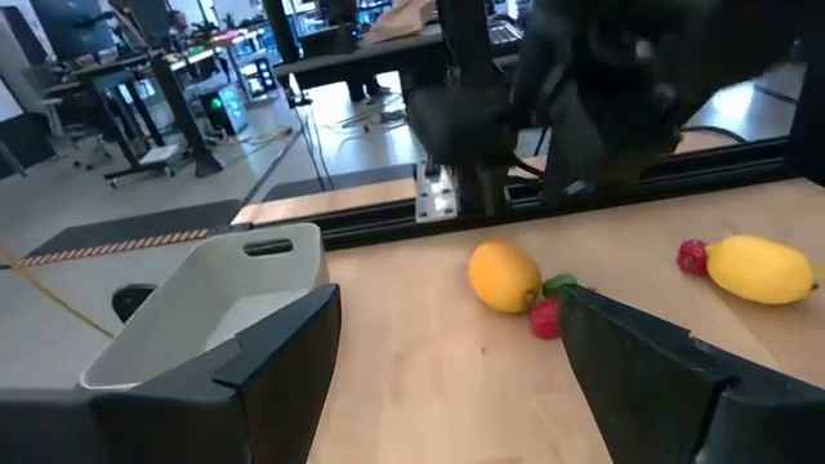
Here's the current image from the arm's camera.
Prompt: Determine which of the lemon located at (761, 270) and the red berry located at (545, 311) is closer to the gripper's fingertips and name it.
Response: red berry

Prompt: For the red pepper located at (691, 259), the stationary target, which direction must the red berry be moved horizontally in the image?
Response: right

